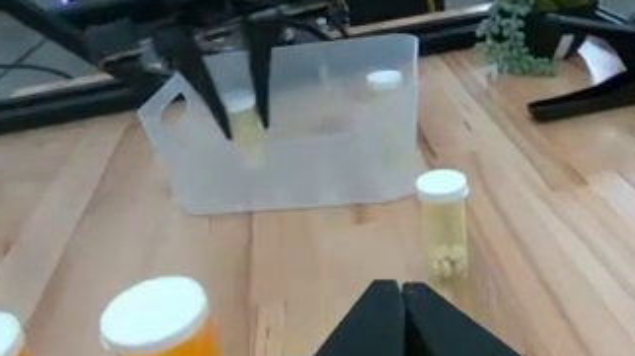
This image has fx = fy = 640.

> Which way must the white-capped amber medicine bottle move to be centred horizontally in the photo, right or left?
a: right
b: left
b: left
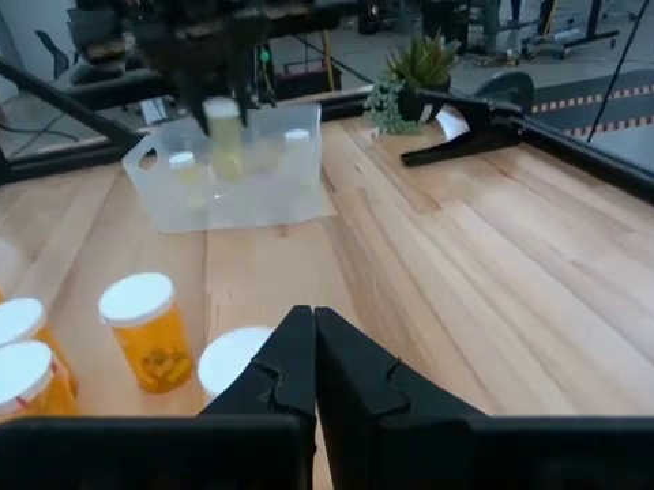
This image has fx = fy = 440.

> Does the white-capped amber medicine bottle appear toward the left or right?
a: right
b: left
b: left
